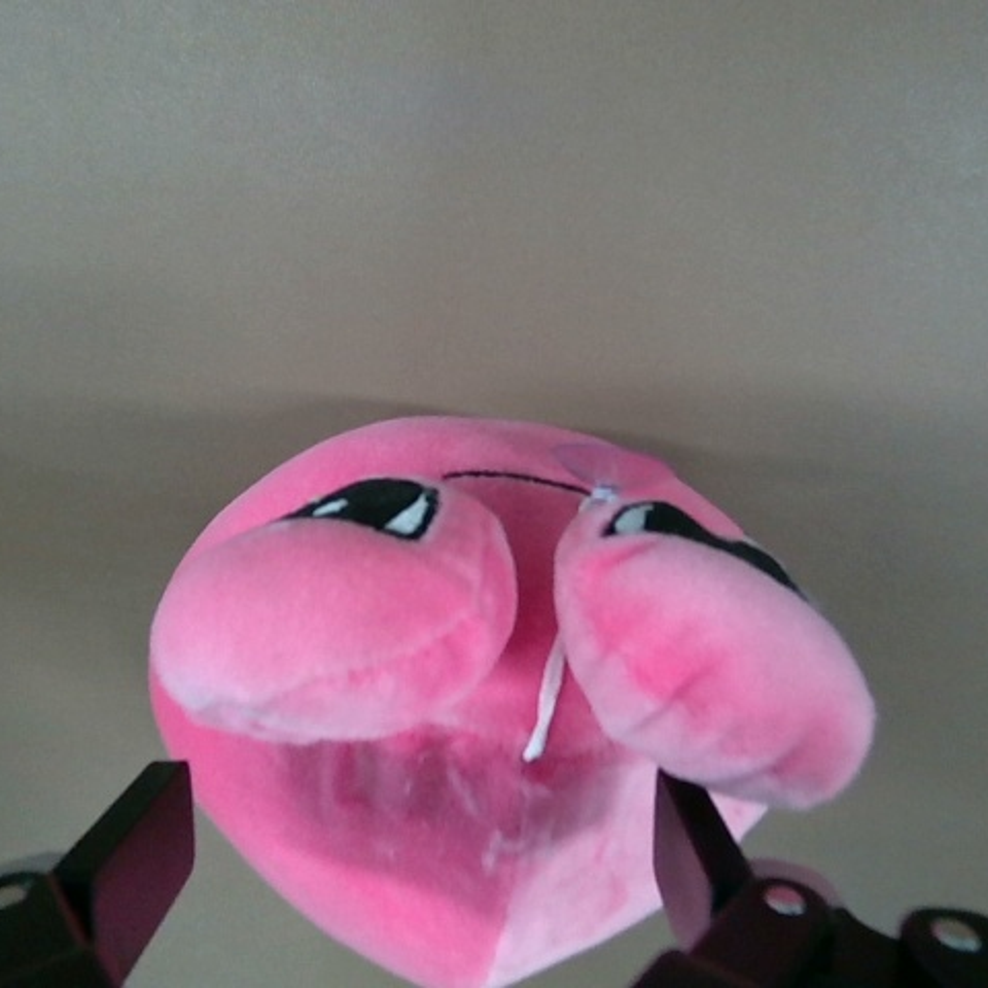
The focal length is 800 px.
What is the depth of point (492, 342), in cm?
26.6
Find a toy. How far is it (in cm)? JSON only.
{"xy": [441, 647], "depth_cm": 11.9}
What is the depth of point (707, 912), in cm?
11.5
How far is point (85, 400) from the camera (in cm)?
27.4
